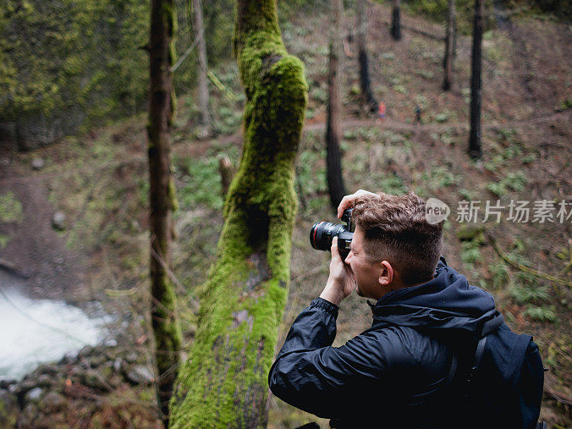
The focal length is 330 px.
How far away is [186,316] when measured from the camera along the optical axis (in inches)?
206

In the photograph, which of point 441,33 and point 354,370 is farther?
point 441,33

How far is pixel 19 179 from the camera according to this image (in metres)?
11.3

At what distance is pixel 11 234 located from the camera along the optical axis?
10.0 m

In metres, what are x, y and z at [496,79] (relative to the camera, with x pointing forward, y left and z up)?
(14.34, -8.91, 5.72)

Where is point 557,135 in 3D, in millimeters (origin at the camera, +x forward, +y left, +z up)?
(11034, -8770, 2554)

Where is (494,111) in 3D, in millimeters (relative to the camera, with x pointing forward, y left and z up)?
(13391, -8245, 4096)

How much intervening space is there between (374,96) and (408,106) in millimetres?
1495

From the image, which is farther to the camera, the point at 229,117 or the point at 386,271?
the point at 229,117

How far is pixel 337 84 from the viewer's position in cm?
929

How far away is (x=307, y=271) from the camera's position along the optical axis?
8.61m

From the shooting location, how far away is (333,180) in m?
10.3

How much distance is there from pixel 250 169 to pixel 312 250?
7.01m

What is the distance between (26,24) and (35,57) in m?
1.14

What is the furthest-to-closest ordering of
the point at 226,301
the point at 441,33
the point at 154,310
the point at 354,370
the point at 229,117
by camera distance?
the point at 441,33
the point at 229,117
the point at 154,310
the point at 226,301
the point at 354,370

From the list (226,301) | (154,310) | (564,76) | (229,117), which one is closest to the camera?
(226,301)

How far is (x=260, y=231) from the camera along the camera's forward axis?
2765 millimetres

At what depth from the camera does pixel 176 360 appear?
13.5 feet

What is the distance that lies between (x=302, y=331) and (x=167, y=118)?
9.02ft

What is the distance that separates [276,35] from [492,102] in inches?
557

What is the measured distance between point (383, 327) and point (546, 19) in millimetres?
9282

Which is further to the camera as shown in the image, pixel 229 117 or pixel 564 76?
pixel 229 117

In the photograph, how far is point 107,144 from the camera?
13.5 meters
